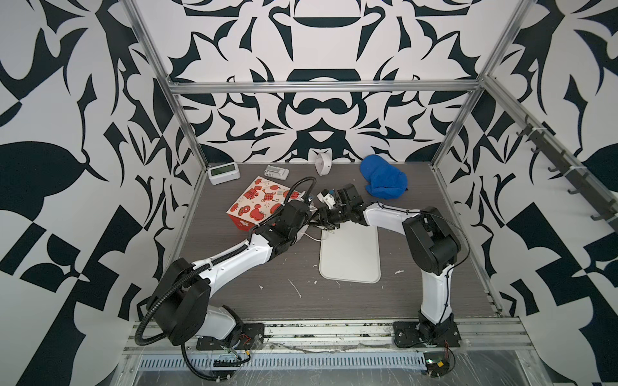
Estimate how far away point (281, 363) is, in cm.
71.1
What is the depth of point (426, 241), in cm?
53.7
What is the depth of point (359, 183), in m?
1.145
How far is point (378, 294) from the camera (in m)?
0.835
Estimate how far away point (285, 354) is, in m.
0.721
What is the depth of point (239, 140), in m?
1.162
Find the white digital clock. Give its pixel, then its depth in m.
(217, 175), 1.120 m
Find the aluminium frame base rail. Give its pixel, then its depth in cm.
(273, 344), 73.7 cm
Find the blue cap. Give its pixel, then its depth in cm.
(381, 176), 112.2 cm
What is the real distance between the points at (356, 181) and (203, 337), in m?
0.842
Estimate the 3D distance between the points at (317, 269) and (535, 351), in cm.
69.0
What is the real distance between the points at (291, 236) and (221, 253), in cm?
21.1
